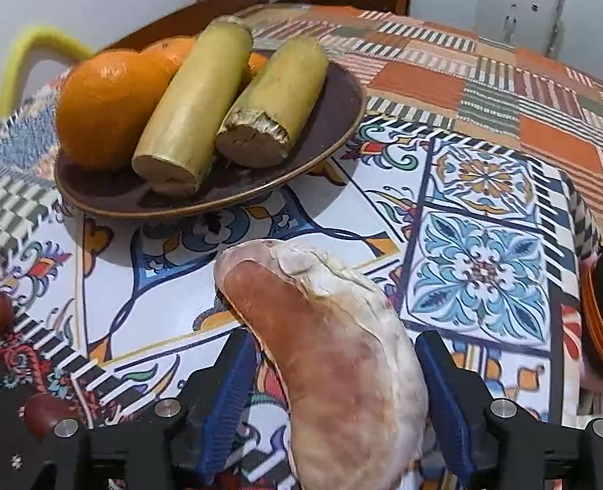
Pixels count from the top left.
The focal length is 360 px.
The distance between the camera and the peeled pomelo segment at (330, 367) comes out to 10.2 centimetres.
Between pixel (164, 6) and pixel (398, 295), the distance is 191.5 centimetres.
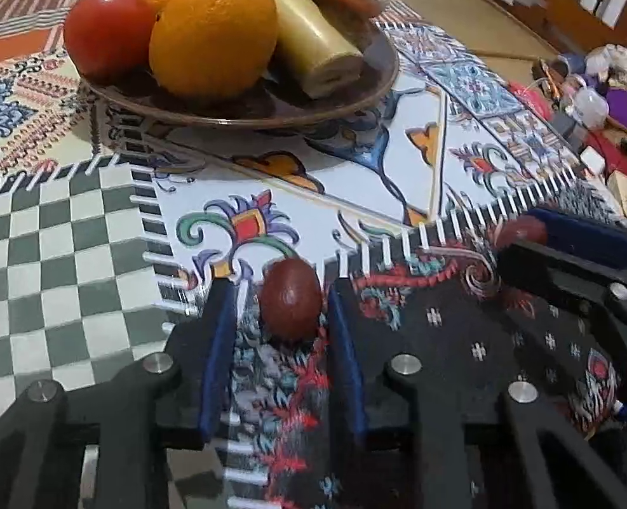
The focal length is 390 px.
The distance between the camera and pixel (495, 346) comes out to 13.9 centimetres.
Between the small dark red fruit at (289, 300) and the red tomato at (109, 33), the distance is 14.0 centimetres.
